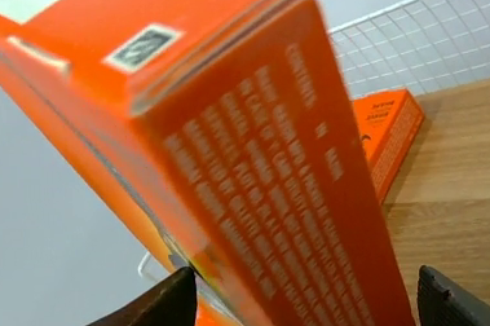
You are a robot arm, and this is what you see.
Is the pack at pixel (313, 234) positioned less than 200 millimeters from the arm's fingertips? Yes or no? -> yes
